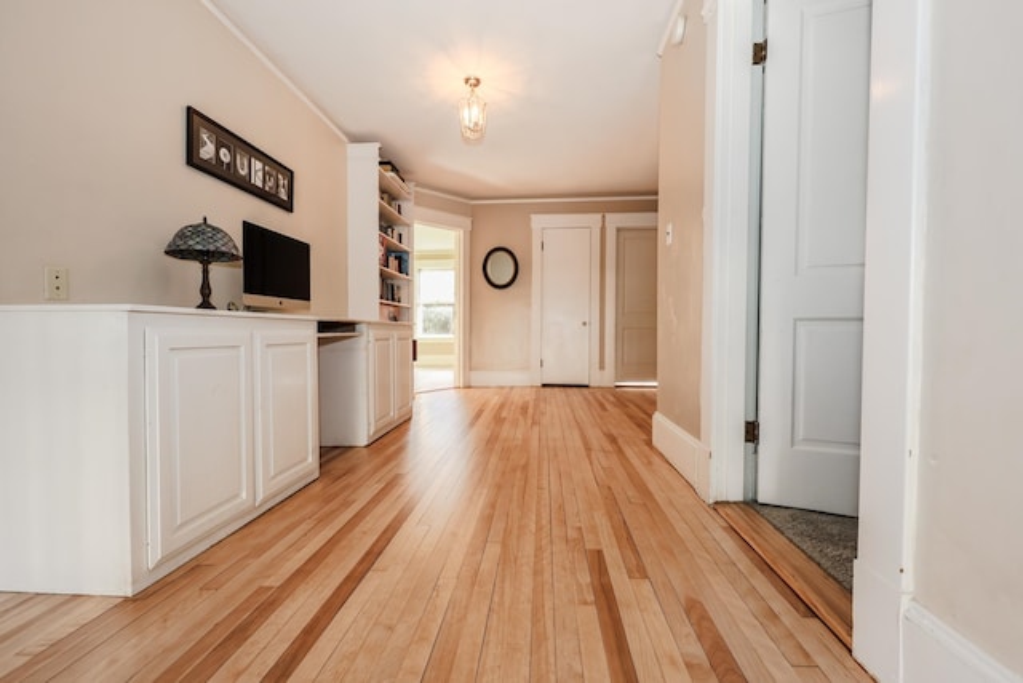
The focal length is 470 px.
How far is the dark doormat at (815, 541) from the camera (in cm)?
154.7
